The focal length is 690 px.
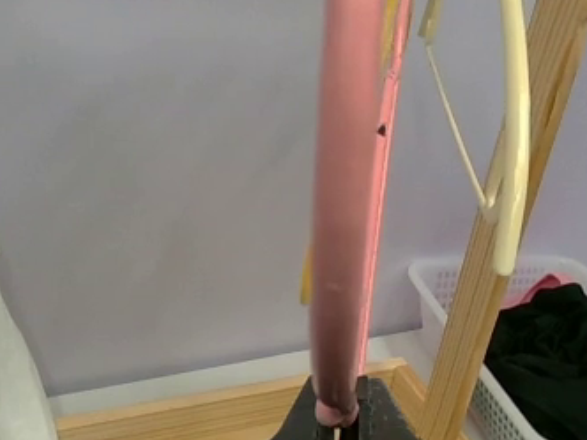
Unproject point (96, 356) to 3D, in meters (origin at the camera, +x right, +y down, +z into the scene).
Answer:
(-0.208, 0.146, 0.741)

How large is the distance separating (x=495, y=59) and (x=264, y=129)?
274 mm

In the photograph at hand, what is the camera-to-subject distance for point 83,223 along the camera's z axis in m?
0.668

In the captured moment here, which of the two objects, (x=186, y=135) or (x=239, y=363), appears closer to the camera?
(x=186, y=135)

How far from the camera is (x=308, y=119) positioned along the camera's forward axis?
0.708 m

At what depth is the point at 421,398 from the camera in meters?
0.706

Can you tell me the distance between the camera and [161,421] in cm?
66.2

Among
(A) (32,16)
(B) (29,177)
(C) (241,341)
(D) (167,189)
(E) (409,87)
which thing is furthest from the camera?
(C) (241,341)

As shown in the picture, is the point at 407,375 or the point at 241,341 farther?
the point at 241,341

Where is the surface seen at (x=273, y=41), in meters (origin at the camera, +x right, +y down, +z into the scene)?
(-0.017, -0.160, 0.656)

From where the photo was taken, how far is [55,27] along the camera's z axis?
58.2 centimetres

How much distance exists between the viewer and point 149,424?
657 mm

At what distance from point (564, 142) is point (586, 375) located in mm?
316

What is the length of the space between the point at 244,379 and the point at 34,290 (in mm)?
247

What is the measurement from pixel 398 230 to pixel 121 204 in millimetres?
326

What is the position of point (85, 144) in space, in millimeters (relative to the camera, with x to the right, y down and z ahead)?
(-180, -64, 634)

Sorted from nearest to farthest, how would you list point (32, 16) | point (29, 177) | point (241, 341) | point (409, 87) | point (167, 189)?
point (32, 16)
point (29, 177)
point (167, 189)
point (409, 87)
point (241, 341)

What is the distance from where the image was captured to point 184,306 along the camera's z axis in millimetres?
754

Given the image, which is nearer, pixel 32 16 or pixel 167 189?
pixel 32 16

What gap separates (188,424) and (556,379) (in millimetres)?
377

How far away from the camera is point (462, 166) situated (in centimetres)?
81.8

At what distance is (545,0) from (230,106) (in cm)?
30.1

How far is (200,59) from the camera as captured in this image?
63.8 centimetres
